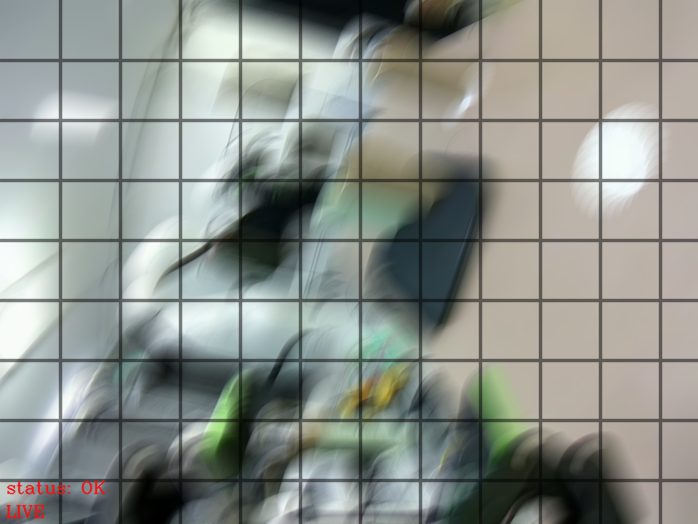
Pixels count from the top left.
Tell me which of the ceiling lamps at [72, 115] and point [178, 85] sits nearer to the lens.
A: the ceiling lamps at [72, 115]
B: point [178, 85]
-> A: the ceiling lamps at [72, 115]
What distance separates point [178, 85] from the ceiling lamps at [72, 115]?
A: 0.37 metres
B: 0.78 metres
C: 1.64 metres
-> C: 1.64 metres
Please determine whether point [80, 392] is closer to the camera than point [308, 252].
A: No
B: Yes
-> B: Yes
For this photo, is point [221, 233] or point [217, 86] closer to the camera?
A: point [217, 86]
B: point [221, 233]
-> B: point [221, 233]
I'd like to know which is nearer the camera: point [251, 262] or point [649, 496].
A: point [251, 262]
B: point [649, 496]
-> B: point [649, 496]
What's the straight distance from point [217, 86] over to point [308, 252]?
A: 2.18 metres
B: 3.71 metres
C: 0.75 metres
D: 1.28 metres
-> A: 2.18 metres
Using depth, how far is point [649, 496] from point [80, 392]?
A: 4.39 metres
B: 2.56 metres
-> A: 4.39 metres
